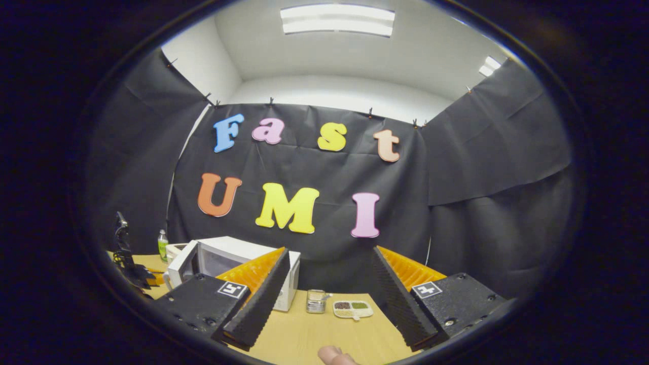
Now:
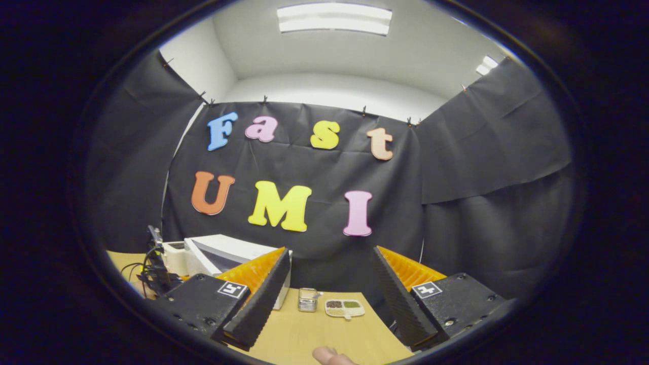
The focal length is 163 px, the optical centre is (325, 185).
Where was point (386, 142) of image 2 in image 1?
[393, 144]
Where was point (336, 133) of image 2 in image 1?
[343, 135]
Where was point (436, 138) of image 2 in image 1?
[442, 140]
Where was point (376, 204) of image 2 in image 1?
[384, 206]
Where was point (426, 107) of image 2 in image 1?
[432, 108]
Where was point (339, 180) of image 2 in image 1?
[347, 182]
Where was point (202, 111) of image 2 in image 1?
[207, 112]
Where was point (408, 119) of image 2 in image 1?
[414, 121]
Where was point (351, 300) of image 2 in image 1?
[359, 302]
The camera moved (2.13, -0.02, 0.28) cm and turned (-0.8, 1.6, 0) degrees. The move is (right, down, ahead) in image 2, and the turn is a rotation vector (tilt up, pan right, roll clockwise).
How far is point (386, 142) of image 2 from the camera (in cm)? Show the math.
In image 1: (393, 144)
Lens distortion: too large to triangulate
Depth by eye ~ 116.8 cm
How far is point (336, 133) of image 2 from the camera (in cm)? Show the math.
In image 1: (343, 135)
Lens distortion: too large to triangulate
Depth by eye ~ 118.2 cm
